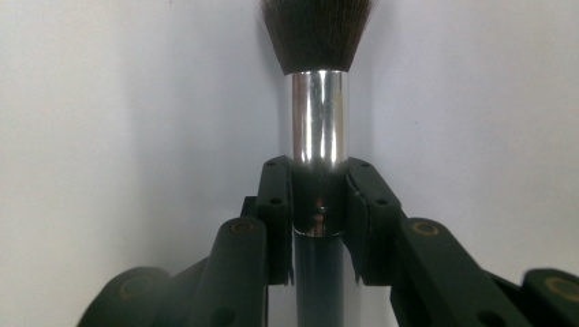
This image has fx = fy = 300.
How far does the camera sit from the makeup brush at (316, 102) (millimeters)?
~75 millimeters
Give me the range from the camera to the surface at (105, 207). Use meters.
~0.114 meters
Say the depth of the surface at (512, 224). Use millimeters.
~107 millimeters
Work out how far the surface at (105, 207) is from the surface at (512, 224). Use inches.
~6.0 inches
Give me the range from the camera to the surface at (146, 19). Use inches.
~4.1 inches
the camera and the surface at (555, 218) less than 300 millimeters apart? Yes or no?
yes
